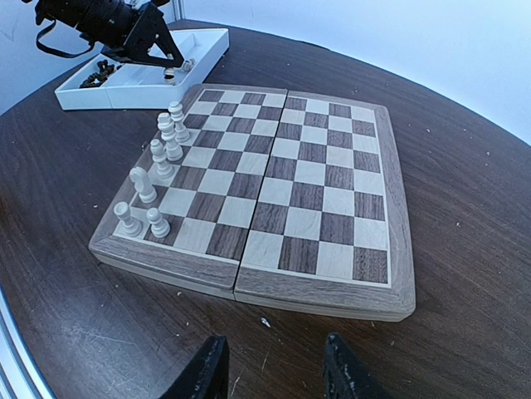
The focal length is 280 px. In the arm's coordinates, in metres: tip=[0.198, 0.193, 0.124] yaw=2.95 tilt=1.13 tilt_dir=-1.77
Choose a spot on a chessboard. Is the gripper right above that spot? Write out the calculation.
Chessboard: at (280, 201)
Going straight down, the gripper lands at: (272, 374)
Error right in the picture ~ 0.009 m
Error up in the picture ~ 0.143 m
Picture right, in the arm's axes = (cos(yaw), sin(yaw)) = (cos(2.95), sin(2.95)) = (-0.982, 0.190)
Picture up, in the arm's axes = (-sin(yaw), cos(yaw)) = (-0.190, -0.982)
Move = error right * picture right + error up * picture up = 0.009 * (-0.982, 0.190) + 0.143 * (-0.190, -0.982) = (-0.036, -0.139) m
Target = tip + move = (0.198, 0.193) + (-0.036, -0.139) = (0.162, 0.054) m
Distance to move = sqrt((-0.036)**2 + (-0.139)**2) = 0.144 m
Lined up (within 0.02 m)? 0.144 >= 0.02, so no
